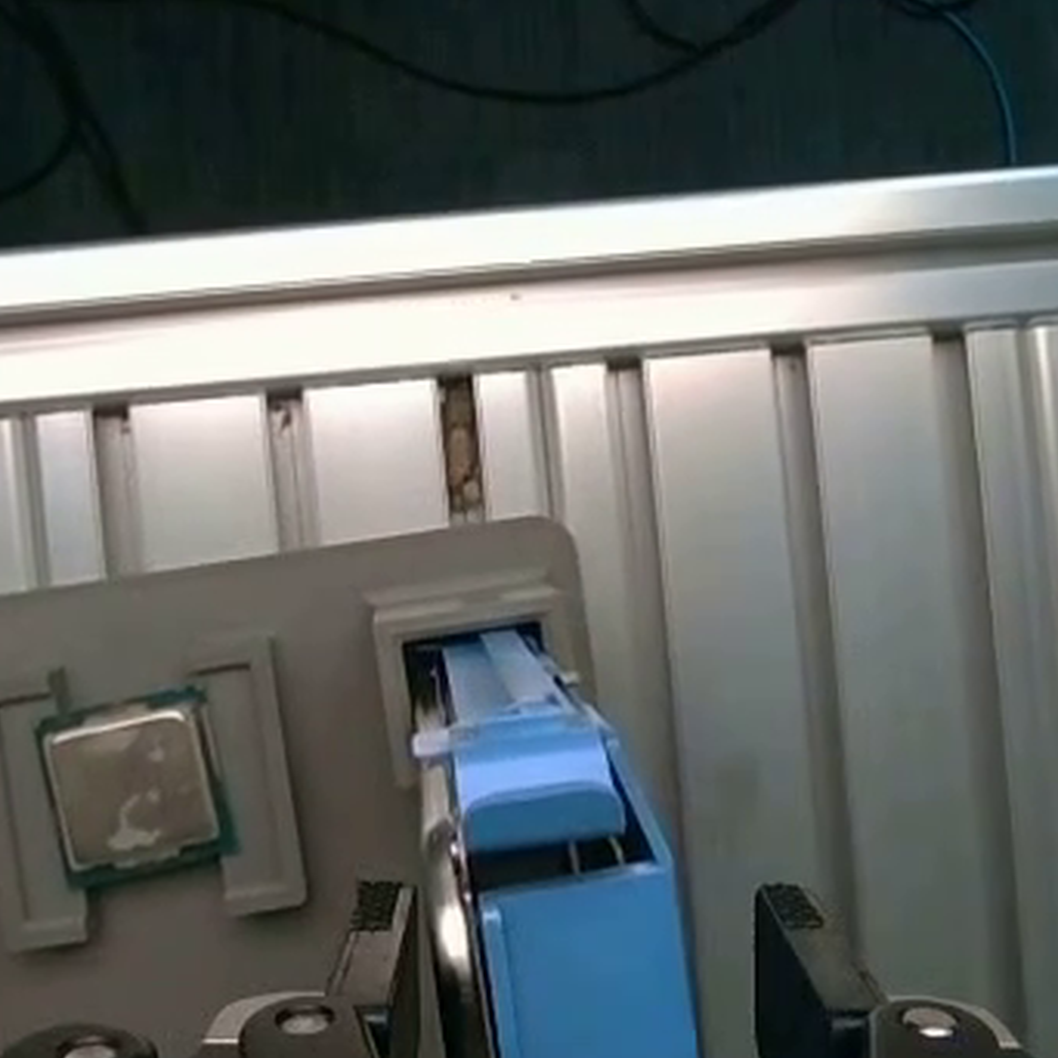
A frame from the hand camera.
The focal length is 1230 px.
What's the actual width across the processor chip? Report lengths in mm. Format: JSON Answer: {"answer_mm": 35}
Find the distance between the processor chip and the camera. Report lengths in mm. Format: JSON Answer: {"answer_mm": 262}
